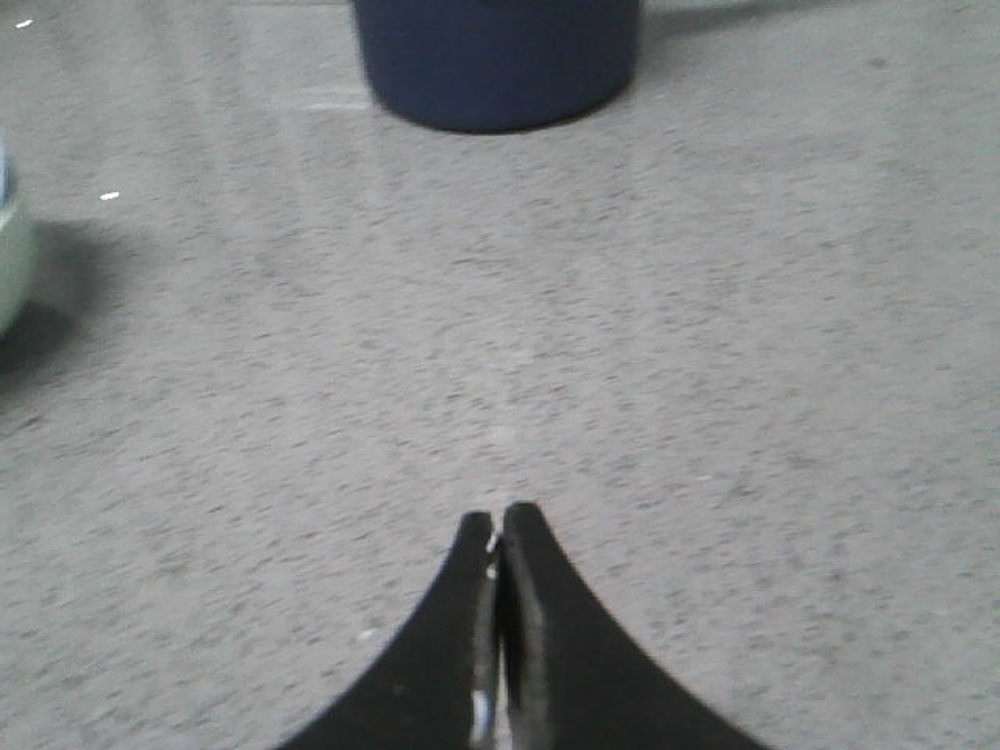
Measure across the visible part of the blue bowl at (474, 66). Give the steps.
True span ≈ 14.4 cm
Opposite edges: (366, 65), (633, 65)
Apparent span = 633 - 366 = 267 px
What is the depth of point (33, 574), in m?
0.235
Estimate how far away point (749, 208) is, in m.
0.344
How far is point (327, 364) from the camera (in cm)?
29.0
